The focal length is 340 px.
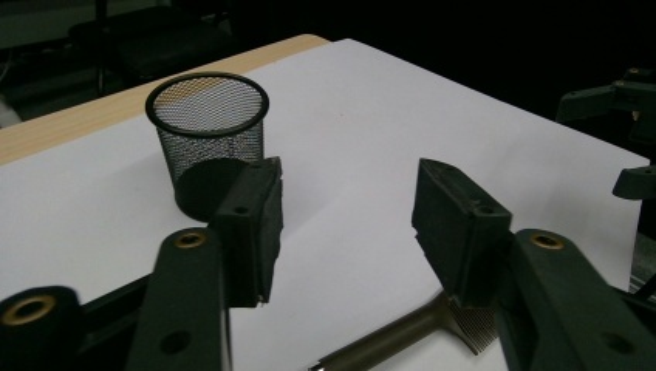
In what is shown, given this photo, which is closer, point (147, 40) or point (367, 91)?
point (367, 91)

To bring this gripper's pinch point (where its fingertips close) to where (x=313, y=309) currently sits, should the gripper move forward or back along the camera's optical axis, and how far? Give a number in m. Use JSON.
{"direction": "forward", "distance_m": 0.138}

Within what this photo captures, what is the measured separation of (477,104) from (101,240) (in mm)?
502

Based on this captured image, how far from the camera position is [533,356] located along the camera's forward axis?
0.062 m

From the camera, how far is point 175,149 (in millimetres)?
242

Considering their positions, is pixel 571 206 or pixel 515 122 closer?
pixel 571 206

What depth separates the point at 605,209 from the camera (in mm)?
368

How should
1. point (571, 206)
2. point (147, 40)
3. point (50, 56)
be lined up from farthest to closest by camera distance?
point (50, 56), point (147, 40), point (571, 206)

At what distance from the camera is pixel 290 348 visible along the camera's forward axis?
0.748 ft

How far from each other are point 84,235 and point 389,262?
0.828ft

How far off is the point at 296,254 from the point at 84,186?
8.21 inches

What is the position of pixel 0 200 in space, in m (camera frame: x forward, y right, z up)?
(0.286, -0.281, -0.012)

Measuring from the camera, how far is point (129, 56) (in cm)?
92.3

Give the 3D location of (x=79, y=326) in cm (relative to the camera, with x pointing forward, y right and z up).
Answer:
(6.0, -4.5, -2.5)

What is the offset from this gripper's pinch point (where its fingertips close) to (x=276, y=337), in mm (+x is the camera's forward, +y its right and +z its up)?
(120, -46, -103)

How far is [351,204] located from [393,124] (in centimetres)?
16.2

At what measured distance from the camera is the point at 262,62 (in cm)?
55.4

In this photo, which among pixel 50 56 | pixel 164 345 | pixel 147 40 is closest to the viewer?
pixel 164 345

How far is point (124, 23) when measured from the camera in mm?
1073

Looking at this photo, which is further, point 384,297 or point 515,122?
point 515,122

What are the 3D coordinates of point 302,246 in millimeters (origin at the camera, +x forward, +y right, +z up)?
(288, -22, -52)

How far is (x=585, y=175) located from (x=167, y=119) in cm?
46.7

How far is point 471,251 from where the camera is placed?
0.079 metres

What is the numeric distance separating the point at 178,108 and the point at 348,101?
0.249 metres

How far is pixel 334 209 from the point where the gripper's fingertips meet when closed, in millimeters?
212

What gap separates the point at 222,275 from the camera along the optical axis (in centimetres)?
6.6

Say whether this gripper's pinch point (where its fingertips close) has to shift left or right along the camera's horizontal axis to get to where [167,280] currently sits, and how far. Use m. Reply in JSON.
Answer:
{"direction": "left", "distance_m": 0.039}
